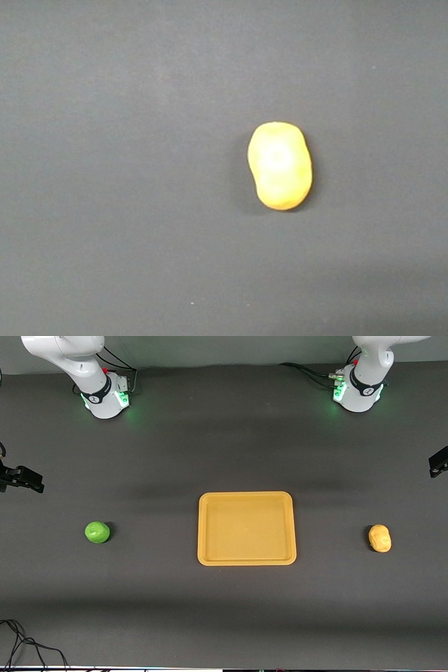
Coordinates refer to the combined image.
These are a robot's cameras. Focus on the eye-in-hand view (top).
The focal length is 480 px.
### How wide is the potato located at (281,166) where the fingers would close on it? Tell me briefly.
The width across the potato located at (281,166) works out to 0.064 m.

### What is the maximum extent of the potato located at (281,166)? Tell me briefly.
From one end to the other, the potato located at (281,166) is roughly 0.092 m.

